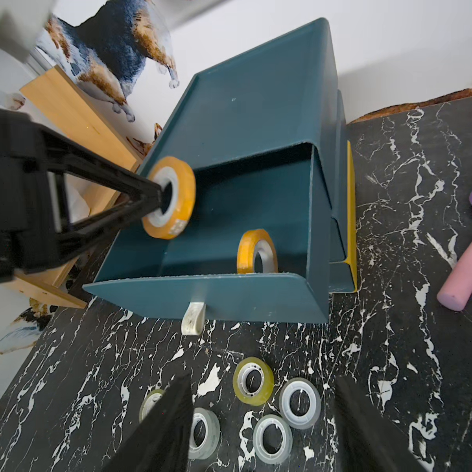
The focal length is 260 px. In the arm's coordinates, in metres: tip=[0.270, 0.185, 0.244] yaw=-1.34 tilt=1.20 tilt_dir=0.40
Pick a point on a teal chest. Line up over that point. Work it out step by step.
Teal chest: at (266, 107)
Going straight down, the gripper lands at: (361, 446)
Error right in the picture ≈ -0.002 m
Error up in the picture ≈ 0.212 m
Picture right, in the arm's axes = (cos(yaw), sin(yaw)) = (cos(-1.34), sin(-1.34)) = (0.229, -0.973)
Picture up, in the arm's axes = (-sin(yaw), cos(yaw)) = (0.973, 0.229)
Move = error right · picture right + error up · picture up = -0.002 · (0.229, -0.973) + 0.212 · (0.973, 0.229) = (0.206, 0.050) m
Target = tip + move = (0.270, 0.185) + (0.206, 0.050) = (0.476, 0.235) m
Distance to move = √(0.206² + 0.050²) = 0.212 m
Lined up before moving (within 0.02 m)? 0.212 ≥ 0.02, so no
